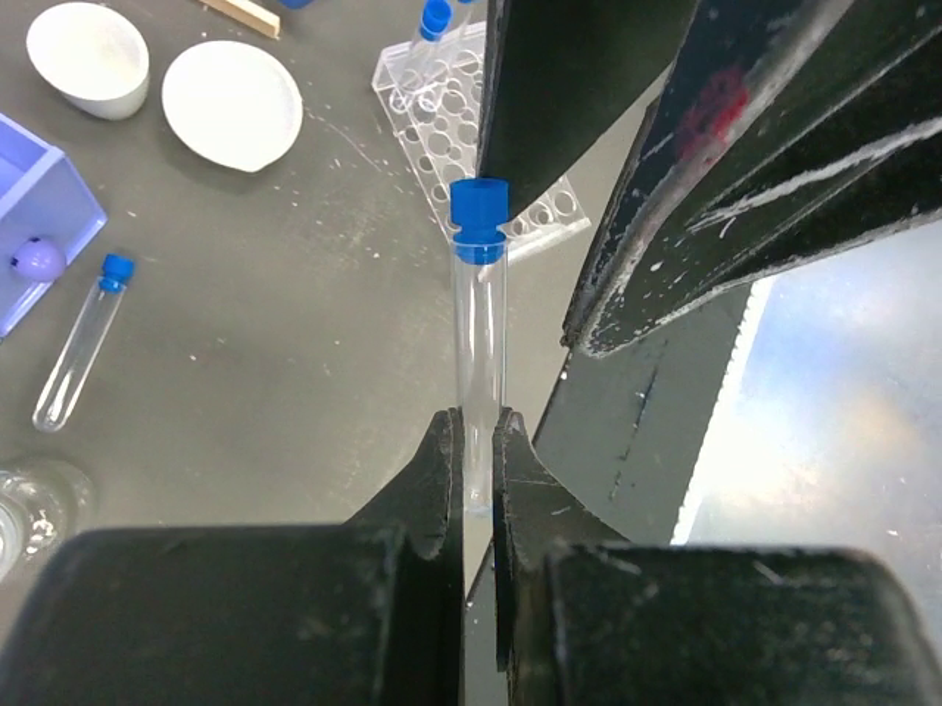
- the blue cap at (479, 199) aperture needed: 0.012 metres
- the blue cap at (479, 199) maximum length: 0.018 metres
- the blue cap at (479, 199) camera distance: 0.124 metres
